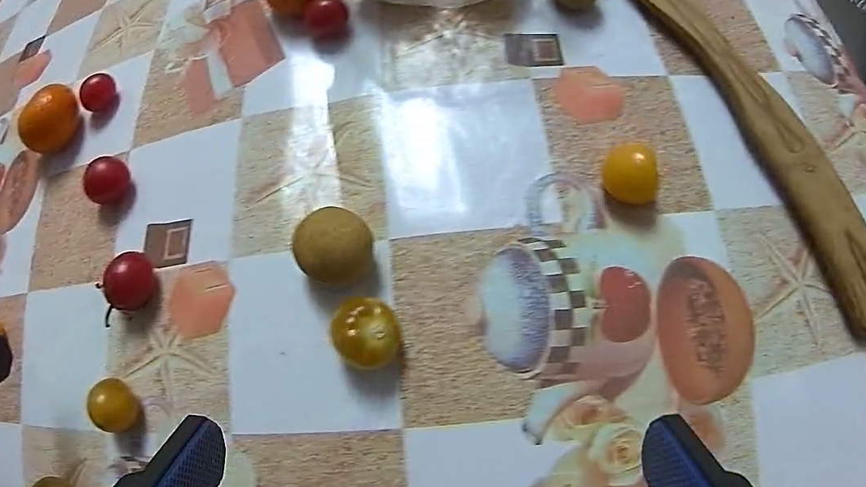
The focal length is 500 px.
object width the striped yellow tomato at 365,332 (centimetres):
2.2
the striped yellow tomato at 365,332 camera depth (centimetres):
15.4
the long curved wooden paddle at 752,116 camera depth (centimetres):
16.7
distance between the striped yellow tomato at 365,332 and the long curved wooden paddle at 752,116 (centimetres):
17.5
